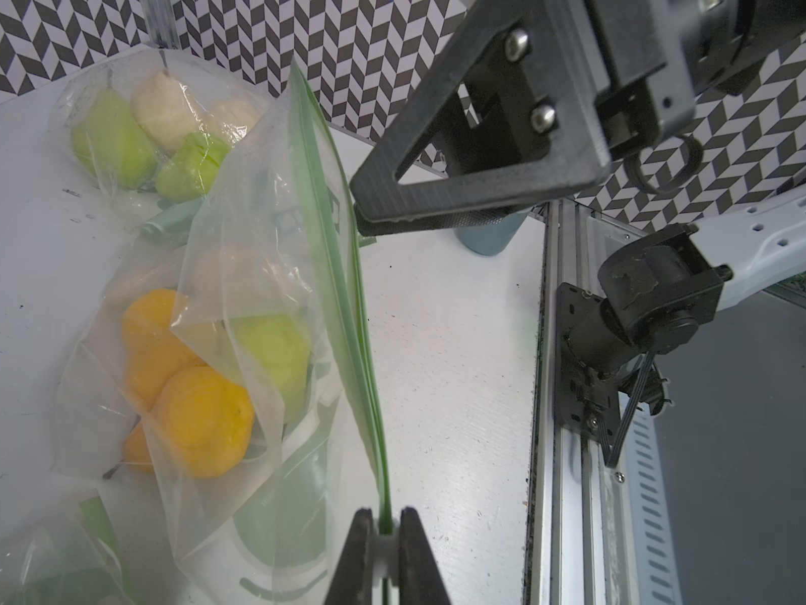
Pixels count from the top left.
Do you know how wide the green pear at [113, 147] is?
6.9 cm
